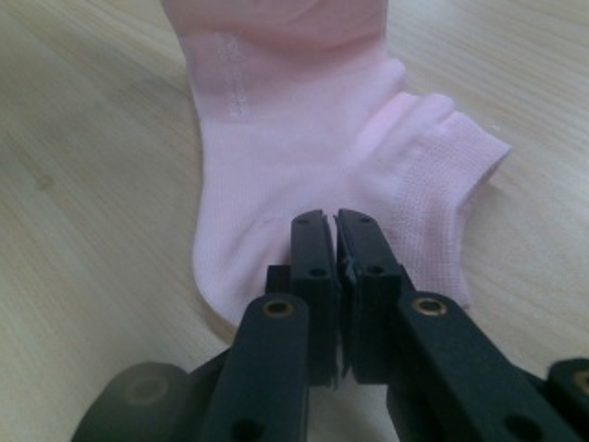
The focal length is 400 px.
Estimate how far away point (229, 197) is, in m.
0.113
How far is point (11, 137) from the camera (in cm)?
14.6
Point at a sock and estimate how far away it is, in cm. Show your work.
Location: (321, 140)
Edges: (204, 161), (490, 136)
Apparent size = √((490 − 204)² + (161 − 136)²) = 287 px
Actual size ≈ 8.6 cm
Depth = focal length × actual size ÷ apparent size = 400 × 8.6 ÷ 287 = 12.0 cm
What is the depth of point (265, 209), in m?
0.109
